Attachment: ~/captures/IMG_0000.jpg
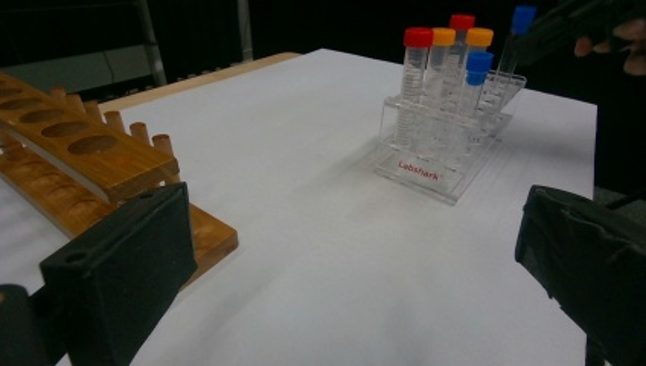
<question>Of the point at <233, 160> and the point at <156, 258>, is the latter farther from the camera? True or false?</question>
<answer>false</answer>
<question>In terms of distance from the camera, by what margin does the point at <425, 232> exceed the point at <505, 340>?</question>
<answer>around 2.7 inches</answer>
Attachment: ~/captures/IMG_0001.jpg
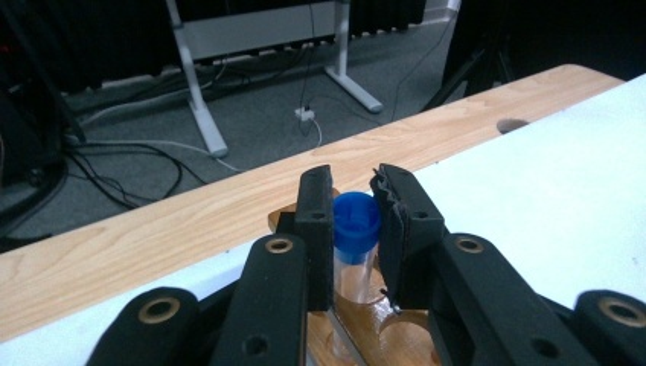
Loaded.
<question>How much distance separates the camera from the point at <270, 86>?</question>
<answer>around 68.7 inches</answer>
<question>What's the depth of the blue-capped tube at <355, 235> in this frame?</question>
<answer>around 3.5 inches</answer>
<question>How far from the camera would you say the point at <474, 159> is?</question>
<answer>around 12.3 inches</answer>
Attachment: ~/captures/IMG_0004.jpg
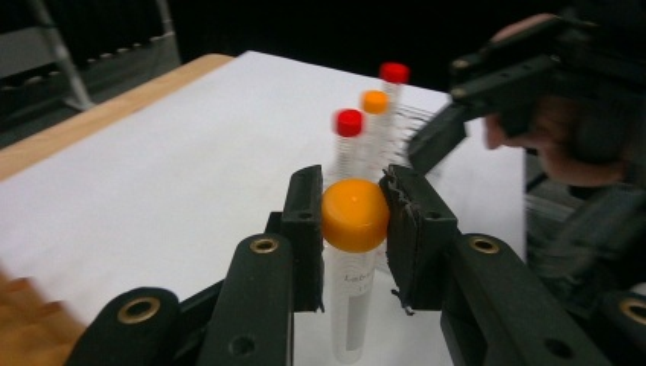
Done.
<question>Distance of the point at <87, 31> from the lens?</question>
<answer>around 76.6 inches</answer>
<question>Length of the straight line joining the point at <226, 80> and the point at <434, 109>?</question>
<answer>around 13.3 inches</answer>
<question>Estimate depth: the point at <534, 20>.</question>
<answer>around 7.1 inches</answer>
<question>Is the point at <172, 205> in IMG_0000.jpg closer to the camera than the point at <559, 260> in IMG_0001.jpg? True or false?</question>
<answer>true</answer>
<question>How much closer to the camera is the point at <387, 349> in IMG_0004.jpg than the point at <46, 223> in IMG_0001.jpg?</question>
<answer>33.1 inches</answer>
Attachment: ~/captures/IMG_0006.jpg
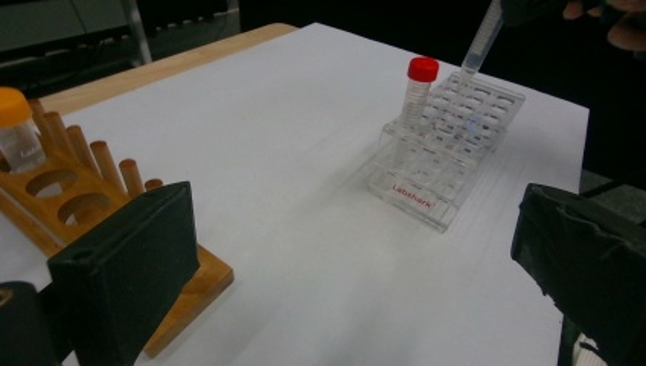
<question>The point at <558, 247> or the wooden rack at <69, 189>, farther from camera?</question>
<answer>the wooden rack at <69, 189></answer>
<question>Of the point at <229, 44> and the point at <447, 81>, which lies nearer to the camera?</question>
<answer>the point at <447, 81></answer>
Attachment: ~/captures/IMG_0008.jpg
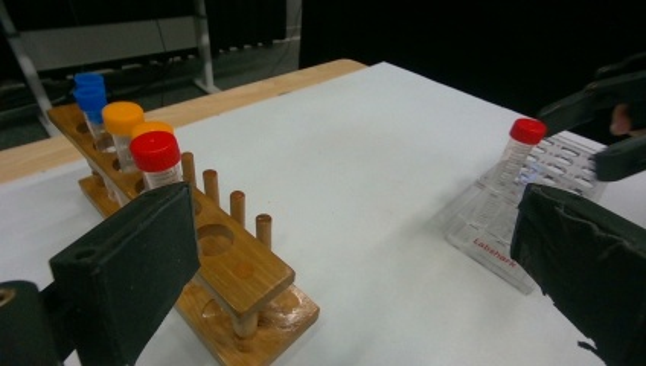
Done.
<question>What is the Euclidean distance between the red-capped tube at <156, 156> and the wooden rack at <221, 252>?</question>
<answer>around 2.3 inches</answer>
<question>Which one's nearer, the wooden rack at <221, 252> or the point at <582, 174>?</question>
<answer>the wooden rack at <221, 252></answer>
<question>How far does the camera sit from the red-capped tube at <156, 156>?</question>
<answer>around 6.0 inches</answer>
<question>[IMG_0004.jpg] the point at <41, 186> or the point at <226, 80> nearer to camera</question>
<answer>the point at <41, 186></answer>
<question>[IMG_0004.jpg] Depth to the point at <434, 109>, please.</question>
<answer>around 19.5 inches</answer>
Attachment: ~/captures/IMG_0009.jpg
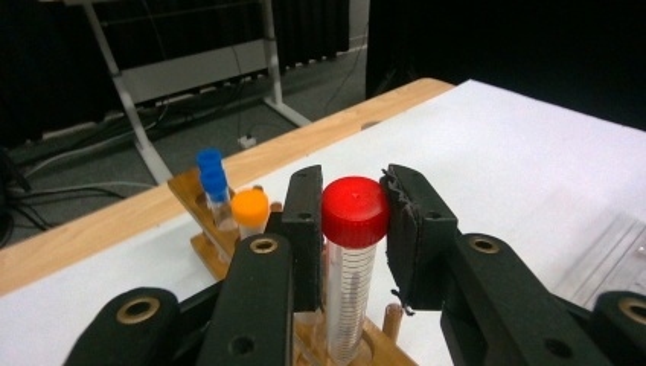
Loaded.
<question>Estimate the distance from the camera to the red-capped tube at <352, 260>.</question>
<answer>around 3.7 inches</answer>
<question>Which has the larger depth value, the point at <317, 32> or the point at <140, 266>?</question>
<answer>the point at <317, 32></answer>
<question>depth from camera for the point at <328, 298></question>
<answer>around 4.4 inches</answer>
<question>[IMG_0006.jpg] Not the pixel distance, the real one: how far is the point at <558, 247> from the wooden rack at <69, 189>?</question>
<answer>around 8.3 inches</answer>
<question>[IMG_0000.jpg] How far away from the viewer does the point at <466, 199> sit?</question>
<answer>around 11.3 inches</answer>
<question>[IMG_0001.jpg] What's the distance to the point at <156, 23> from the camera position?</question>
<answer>around 65.5 inches</answer>
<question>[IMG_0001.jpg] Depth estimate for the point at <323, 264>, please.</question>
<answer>around 3.0 inches</answer>
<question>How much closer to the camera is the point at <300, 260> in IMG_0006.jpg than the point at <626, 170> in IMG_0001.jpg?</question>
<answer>1.9 inches</answer>
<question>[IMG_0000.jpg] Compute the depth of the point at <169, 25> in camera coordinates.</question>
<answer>around 83.1 inches</answer>
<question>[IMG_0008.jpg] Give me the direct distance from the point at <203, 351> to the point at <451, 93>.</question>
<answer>around 22.0 inches</answer>
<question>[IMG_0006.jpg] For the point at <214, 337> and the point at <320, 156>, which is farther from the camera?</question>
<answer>the point at <320, 156></answer>
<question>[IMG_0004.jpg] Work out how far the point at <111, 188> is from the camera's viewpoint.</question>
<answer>around 13.5 inches</answer>
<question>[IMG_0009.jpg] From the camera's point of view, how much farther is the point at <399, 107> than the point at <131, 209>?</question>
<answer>around 7.7 inches</answer>
